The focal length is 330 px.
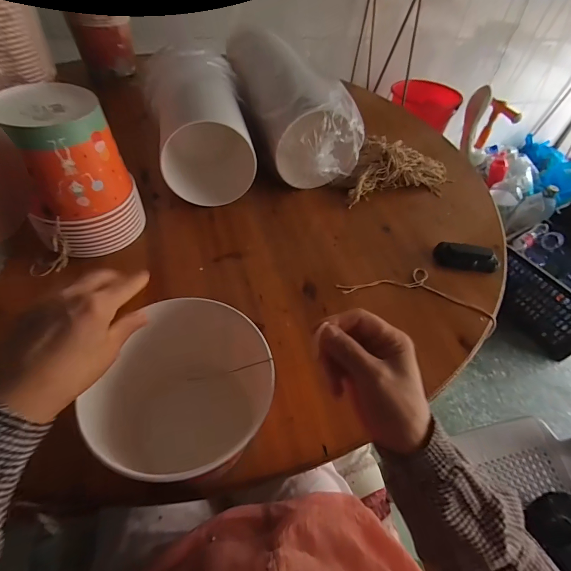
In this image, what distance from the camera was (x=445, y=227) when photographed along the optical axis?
67.6 cm

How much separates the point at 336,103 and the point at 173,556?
2.427 ft

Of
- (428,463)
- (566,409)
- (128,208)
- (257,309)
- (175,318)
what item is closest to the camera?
(428,463)

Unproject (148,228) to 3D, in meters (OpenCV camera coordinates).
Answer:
(-0.245, -0.101, 0.589)

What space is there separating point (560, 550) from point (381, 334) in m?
0.756

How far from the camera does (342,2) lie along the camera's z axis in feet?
4.147

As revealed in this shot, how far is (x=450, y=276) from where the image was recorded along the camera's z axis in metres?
0.578

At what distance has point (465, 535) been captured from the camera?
0.247 metres

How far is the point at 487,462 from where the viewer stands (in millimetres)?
727

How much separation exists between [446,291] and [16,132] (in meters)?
0.646

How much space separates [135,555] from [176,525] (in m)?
0.058

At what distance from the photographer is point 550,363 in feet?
4.494

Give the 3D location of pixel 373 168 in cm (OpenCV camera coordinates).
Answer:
(18.8, -25.2, 71.0)

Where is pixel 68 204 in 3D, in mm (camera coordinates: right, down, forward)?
(-308, -115, 469)

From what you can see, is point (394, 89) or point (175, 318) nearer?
point (175, 318)

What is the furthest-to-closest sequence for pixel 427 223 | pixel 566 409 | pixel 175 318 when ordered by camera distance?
pixel 566 409, pixel 427 223, pixel 175 318

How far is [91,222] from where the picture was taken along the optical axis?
0.507 meters

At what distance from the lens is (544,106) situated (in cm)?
210.9

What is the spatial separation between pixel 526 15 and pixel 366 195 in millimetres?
1719

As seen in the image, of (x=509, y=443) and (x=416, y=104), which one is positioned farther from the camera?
(x=416, y=104)

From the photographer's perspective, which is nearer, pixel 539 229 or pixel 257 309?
pixel 257 309

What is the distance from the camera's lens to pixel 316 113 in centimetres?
57.7

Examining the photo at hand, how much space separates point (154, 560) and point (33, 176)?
0.528m
